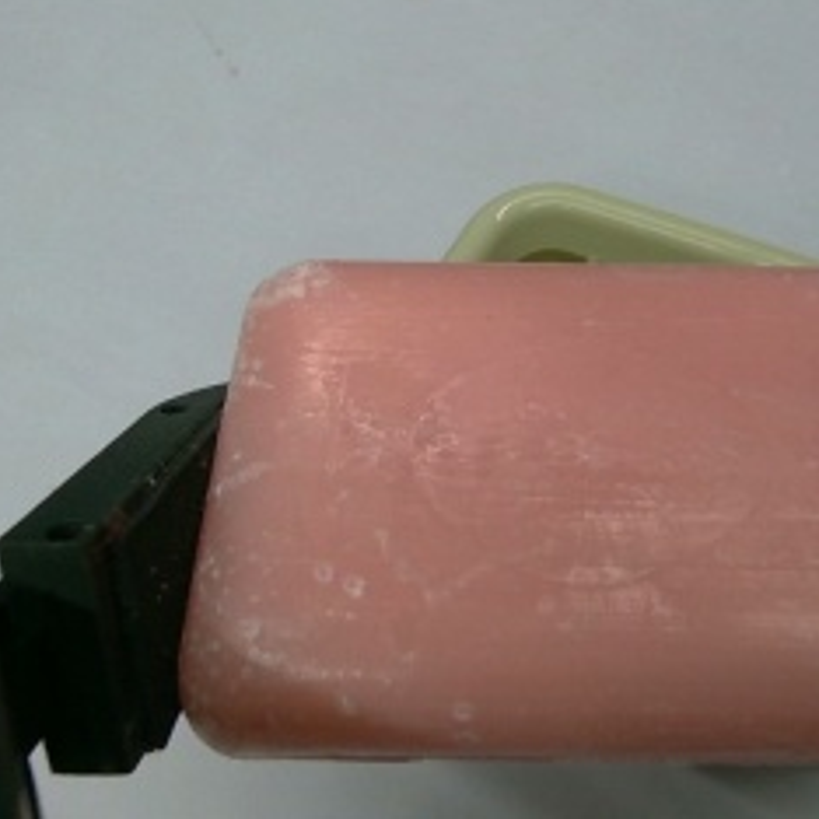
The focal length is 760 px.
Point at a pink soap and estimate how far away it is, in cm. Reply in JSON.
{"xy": [586, 533], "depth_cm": 6.7}
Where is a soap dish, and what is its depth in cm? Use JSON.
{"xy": [554, 222], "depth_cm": 17.3}
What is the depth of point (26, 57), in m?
0.277
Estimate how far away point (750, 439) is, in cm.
7.2
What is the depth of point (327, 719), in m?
0.062
